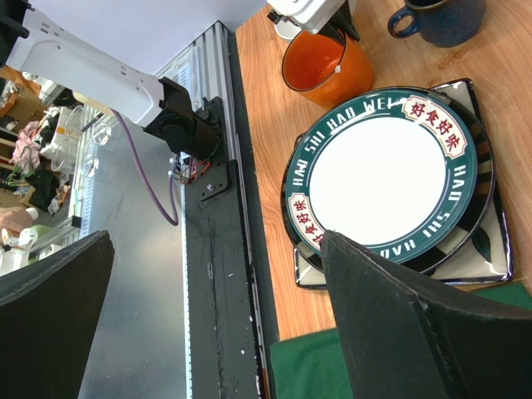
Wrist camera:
Tell me the sideways offset of the orange mug seen at <330, 78> relative to the end effector. 13.2cm to the right or so.
Are the gripper fingertips closer than 71cm to the dark blue mug seen at <446, 22>? Yes
What's the camera's distance to the round plate seen at <382, 168>? About 39.3cm from the camera.
Is the target, the round plate seen at <382, 168>, left or right of where the fingers are? Right.
